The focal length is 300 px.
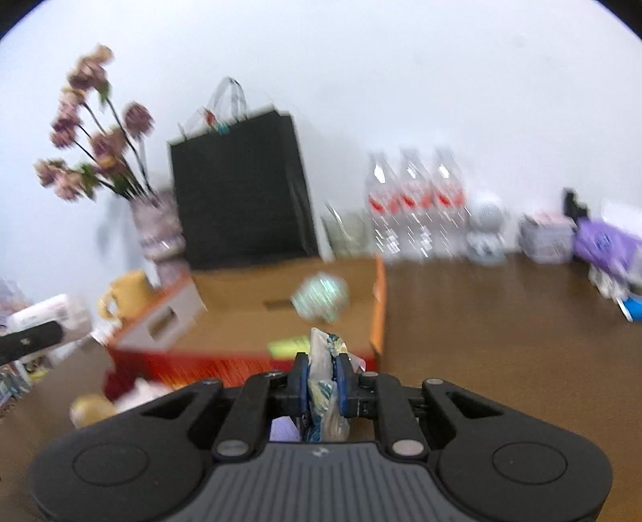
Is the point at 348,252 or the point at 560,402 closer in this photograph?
the point at 560,402

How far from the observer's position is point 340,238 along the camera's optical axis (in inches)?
22.82

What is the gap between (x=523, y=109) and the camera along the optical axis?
42.3 cm

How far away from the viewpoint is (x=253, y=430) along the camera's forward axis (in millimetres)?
62

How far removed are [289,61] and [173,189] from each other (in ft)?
1.157

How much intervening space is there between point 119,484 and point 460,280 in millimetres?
511

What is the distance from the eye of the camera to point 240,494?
4.1cm

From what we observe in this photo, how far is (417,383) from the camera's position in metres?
0.280

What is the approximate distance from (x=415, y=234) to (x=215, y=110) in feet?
1.652

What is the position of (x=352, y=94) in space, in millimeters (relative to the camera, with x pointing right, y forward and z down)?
(59, 492, -376)

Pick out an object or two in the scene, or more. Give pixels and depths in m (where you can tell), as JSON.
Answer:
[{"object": "green slip", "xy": [289, 345]}, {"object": "box", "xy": [281, 305], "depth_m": 0.485}]

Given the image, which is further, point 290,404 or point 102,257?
point 102,257

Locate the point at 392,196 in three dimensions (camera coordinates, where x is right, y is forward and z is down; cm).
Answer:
(12.7, 51.6, -16.6)

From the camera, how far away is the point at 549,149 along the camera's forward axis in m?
0.443

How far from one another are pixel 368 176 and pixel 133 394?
0.517 meters

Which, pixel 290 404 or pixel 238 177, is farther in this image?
pixel 238 177

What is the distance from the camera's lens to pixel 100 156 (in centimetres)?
40.7

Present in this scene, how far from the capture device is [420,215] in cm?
52.2
